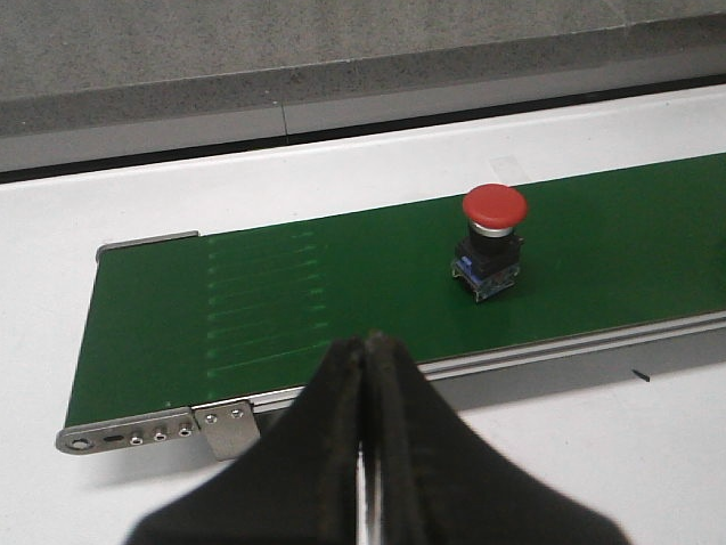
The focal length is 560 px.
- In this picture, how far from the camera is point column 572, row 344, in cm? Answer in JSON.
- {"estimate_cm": 36.1}
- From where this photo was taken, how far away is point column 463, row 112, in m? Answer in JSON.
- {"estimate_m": 0.635}
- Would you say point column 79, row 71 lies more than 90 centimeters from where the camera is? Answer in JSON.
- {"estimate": false}
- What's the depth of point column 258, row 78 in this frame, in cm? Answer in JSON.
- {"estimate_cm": 55.7}
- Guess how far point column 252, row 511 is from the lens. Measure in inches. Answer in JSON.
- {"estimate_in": 2.5}
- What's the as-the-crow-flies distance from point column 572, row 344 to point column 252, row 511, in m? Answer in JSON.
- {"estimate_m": 0.332}
